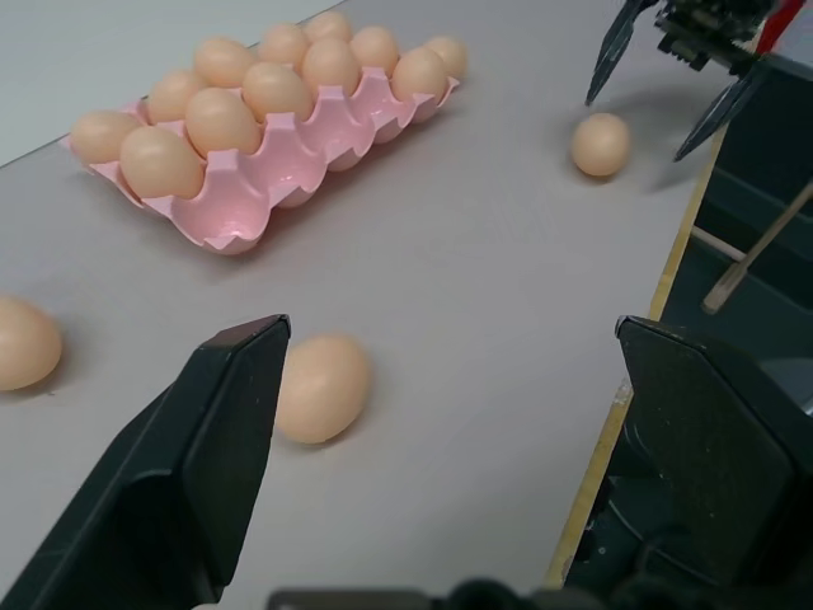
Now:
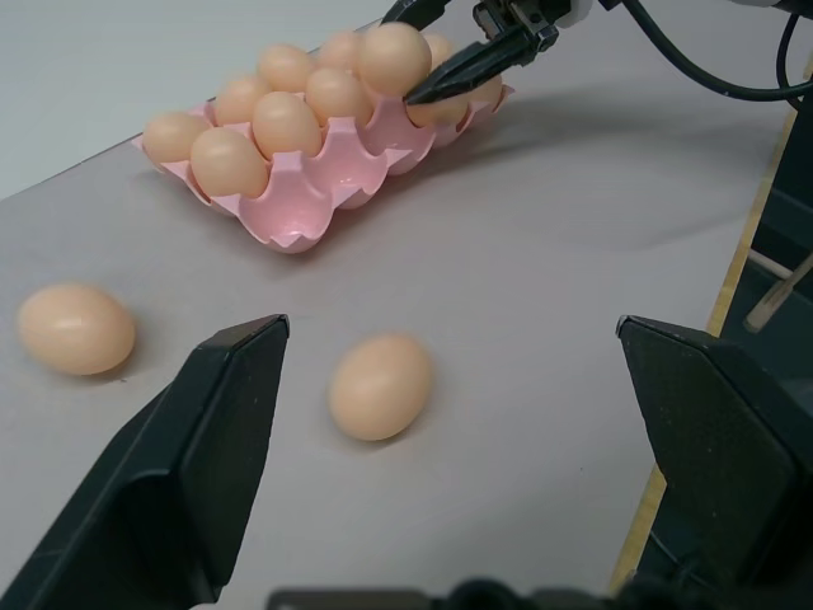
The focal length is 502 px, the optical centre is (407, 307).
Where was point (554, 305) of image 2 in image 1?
[497, 299]
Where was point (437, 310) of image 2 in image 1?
[379, 309]
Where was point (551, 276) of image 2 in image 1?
[495, 270]
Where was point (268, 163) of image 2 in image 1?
[204, 162]
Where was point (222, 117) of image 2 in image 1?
[156, 115]
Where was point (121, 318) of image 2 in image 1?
[46, 329]
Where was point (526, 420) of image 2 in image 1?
[467, 416]
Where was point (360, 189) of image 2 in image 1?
[298, 187]
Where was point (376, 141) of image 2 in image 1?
[316, 137]
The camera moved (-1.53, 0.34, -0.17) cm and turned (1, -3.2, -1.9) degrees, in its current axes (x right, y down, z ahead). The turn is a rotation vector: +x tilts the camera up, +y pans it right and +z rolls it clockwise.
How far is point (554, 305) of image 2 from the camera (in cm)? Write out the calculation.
Match in image 1: (497, 299)
Lens distortion: small
Corrected for the turn = (497, 299) rotated by (-1, 3.2, 1.9) degrees = (526, 311)
Disparity in x = 526 - 554 = -28 px
Pixels from centre = 526 - 407 = 119 px
Depth = (focal length × move right - pixels from centre × move ahead) / disparity = (502 × (-1.53) - 119 × (-0.17)) / (-28) = (-768.06 - (-20.23)) / (-28) = -747.83 / (-28) = 26.7 cm
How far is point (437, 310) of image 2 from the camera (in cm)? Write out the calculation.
Match in image 1: (379, 309)
Lens distortion: small
Corrected for the turn = (379, 309) rotated by (-1, 3.2, 1.9) degrees = (407, 317)
Disparity in x = 407 - 437 = -30 px
Pixels from centre = 407 - 407 = 0 px
Depth = (focal length × move right - pixels from centre × move ahead) / disparity = (502 × (-1.53) - 0 × (-0.17)) / (-30) = (-768.06 - 0) / (-30) = -768.06 / (-30) = 25.6 cm
